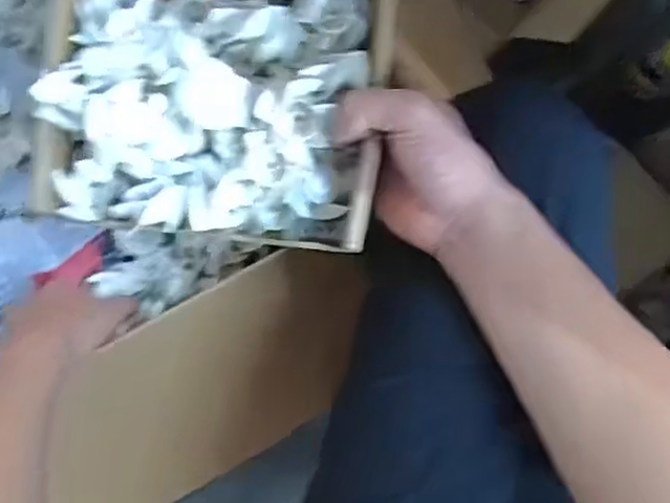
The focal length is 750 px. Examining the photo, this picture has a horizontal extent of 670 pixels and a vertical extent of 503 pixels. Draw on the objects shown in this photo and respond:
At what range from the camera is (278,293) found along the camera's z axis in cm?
66.3

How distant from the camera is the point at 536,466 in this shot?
41.0cm

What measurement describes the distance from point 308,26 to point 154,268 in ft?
1.138

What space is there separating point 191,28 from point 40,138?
0.111 meters

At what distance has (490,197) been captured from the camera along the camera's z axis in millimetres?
407

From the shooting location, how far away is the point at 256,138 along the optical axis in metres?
0.450

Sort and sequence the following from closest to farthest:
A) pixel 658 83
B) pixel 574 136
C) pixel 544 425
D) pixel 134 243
pixel 544 425 < pixel 574 136 < pixel 134 243 < pixel 658 83

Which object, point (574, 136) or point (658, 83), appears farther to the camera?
point (658, 83)

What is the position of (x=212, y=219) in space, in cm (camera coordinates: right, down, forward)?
(-7.3, -1.9, 44.2)

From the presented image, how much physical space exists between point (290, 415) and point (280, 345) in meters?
0.068

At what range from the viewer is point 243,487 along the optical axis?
0.972 meters

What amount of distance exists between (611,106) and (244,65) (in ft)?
2.102

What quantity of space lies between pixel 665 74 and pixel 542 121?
46.6 cm

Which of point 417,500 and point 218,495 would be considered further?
point 218,495

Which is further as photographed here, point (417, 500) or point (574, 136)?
point (574, 136)

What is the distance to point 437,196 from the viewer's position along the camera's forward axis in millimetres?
412

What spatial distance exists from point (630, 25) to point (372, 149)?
0.600 metres

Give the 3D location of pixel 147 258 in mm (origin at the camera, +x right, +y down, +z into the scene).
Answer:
(-182, 6, 727)

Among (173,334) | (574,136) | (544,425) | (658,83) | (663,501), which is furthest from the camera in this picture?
(658,83)

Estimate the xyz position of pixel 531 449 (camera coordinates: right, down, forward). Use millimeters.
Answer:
(106, 106, 411)

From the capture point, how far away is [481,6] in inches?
41.05

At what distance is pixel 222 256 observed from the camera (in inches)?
28.49

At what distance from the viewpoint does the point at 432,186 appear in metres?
0.412
